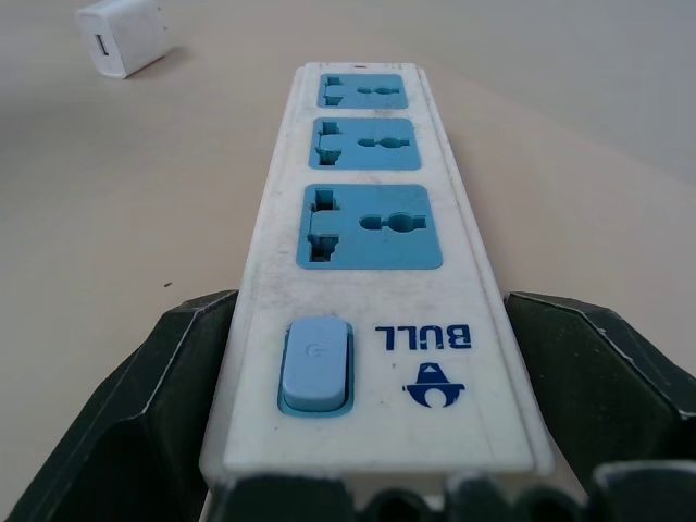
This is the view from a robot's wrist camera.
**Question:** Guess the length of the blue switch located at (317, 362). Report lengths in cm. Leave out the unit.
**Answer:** 1.6

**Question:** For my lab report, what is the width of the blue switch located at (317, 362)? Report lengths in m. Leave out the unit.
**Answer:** 0.010

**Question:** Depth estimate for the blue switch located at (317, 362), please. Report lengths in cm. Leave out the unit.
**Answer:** 6.9

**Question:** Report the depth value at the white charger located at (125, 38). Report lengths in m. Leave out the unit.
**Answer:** 0.220

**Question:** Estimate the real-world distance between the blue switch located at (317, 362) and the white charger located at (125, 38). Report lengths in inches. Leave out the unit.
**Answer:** 8.9

